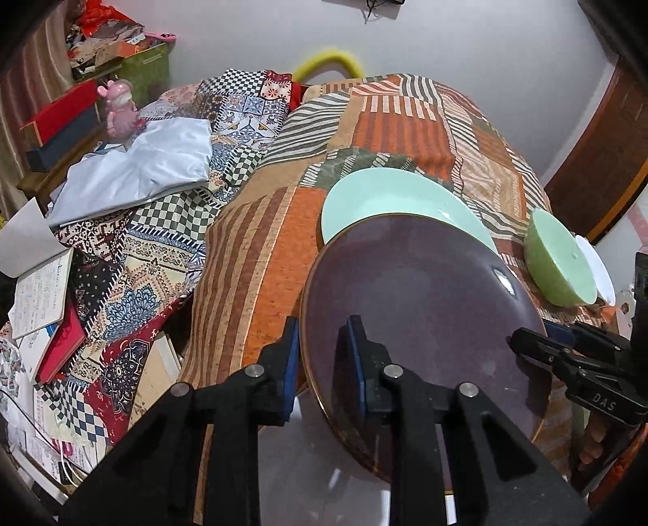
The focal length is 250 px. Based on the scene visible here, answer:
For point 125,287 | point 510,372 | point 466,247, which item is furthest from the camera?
point 125,287

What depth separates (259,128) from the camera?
671 millimetres

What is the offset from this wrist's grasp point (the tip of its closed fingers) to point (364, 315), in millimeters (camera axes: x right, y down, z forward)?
(24, -3, 10)

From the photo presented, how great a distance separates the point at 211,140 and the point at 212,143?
0.098 ft

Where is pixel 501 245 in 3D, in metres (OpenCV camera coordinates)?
(0.209, -0.018, 0.239)

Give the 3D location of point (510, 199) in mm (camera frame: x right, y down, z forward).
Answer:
(352, -117, 364)

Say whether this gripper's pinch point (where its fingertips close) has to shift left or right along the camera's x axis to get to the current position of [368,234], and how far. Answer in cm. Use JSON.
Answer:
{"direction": "right", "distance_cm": 3.0}

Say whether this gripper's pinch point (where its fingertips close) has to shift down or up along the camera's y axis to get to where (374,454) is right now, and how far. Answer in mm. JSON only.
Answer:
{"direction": "down", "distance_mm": 41}

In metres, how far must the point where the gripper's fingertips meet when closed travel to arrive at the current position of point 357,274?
0.040

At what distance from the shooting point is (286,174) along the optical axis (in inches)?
10.50

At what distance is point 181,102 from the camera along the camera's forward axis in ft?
2.033

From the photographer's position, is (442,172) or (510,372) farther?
(442,172)

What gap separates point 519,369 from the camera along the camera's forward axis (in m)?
0.137

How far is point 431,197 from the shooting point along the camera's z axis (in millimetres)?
252

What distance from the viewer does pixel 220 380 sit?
134 mm

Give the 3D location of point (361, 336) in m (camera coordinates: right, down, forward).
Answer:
(0.015, 0.031, 0.100)

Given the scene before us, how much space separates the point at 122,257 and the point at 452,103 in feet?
2.639

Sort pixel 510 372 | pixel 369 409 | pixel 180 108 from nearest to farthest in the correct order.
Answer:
pixel 369 409
pixel 510 372
pixel 180 108

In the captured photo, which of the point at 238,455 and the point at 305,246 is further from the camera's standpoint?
the point at 305,246

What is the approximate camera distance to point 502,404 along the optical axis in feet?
0.401

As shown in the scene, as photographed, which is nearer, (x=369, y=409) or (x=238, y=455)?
(x=238, y=455)

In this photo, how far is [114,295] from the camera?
0.995ft

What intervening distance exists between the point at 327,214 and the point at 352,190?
0.049m

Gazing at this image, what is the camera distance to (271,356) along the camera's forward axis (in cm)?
8.8

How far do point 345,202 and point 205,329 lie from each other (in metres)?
0.160

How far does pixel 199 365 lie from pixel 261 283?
0.094 meters

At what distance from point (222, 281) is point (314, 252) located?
0.079 meters
